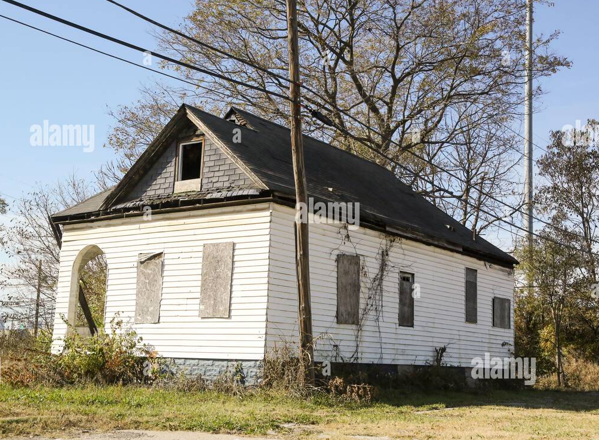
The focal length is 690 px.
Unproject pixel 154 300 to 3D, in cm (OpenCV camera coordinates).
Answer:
(-352, 196, 1685)

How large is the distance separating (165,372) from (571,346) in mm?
21027

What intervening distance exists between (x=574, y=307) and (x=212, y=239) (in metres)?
19.0

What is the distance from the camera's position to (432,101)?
3111 cm

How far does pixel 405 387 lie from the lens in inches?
697

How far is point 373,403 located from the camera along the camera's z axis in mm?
14426

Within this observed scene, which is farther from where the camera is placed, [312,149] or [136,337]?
[312,149]

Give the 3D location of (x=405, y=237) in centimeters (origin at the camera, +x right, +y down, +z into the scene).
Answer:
(294, 50, 1905)

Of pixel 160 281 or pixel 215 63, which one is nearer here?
pixel 160 281

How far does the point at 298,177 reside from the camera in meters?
14.4

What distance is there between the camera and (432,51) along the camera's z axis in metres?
30.2

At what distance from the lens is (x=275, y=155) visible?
726 inches

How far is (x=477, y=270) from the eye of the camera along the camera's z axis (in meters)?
22.9

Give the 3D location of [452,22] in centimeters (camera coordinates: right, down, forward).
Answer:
(653, -841, 2946)

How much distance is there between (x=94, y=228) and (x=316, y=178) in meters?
6.16

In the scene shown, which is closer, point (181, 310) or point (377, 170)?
point (181, 310)

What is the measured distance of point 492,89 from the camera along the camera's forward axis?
30.4 meters

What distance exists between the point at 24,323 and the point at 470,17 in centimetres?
2421

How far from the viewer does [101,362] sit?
1615 centimetres

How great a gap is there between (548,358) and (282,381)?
1810 centimetres

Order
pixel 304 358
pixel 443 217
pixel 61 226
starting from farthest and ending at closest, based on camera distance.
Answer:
1. pixel 443 217
2. pixel 61 226
3. pixel 304 358

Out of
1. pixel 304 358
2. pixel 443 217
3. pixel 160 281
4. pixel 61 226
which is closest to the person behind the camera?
pixel 304 358

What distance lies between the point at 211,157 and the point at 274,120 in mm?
13982
